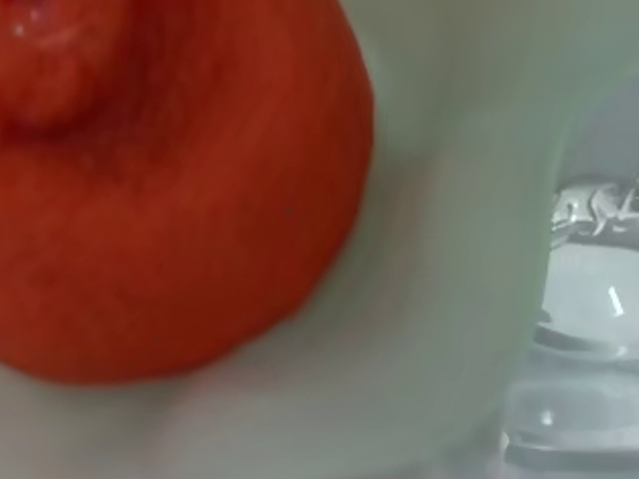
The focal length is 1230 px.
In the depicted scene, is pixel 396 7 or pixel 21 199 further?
pixel 396 7

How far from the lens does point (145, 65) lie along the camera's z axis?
0.192m

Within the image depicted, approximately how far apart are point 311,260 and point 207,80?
0.035 m

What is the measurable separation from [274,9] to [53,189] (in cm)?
4.6

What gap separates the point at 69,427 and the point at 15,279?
50mm

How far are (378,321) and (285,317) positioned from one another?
16 mm

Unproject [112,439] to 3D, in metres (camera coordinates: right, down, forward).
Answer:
(-0.036, 0.035, 0.225)

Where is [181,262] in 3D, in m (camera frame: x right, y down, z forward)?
(-0.020, 0.003, 0.186)

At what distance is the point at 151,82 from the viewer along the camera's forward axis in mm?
191

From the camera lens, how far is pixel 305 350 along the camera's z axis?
216mm

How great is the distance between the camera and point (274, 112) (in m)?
0.191

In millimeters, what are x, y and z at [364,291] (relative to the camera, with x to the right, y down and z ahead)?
(8, 9, 218)

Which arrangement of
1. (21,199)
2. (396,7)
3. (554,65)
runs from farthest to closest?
(396,7) > (554,65) > (21,199)

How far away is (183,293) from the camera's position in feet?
0.621

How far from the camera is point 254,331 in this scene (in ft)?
0.677

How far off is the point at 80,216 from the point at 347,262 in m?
0.058

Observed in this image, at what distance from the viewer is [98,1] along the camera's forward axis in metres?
0.179

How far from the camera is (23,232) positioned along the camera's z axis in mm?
181

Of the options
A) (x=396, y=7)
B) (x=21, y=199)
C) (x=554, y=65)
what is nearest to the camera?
(x=21, y=199)

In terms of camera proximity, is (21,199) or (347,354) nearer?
(21,199)

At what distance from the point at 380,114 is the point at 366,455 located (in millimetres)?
64

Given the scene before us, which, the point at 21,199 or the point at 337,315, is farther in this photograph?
the point at 337,315

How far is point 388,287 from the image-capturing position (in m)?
0.214
